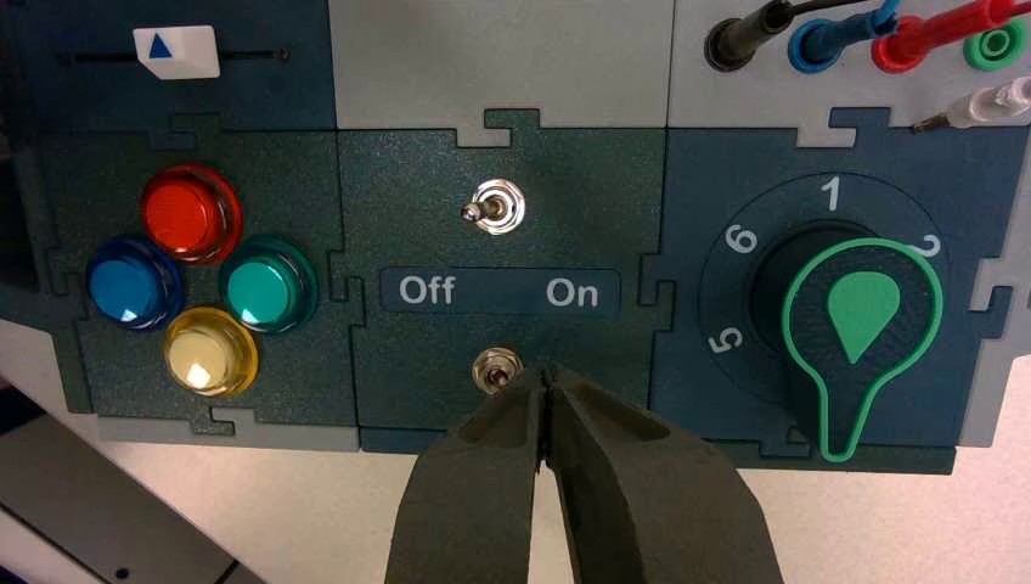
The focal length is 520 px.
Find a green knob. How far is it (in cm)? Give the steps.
Location: (858, 330)
Endpoints: (784, 293), (899, 375)
Size in the image = sqrt((899 - 784)^2 + (375 - 293)^2) = 141 px
Physical size: about 3.9 cm
Distance from the camera = focal length * physical size / size in the image = 520 * 3.9 / 141 = 14.4 cm
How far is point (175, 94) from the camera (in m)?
0.156
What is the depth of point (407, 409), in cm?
17.5
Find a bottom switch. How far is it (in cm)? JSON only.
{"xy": [495, 369], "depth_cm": 16.7}
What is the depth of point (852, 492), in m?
0.205
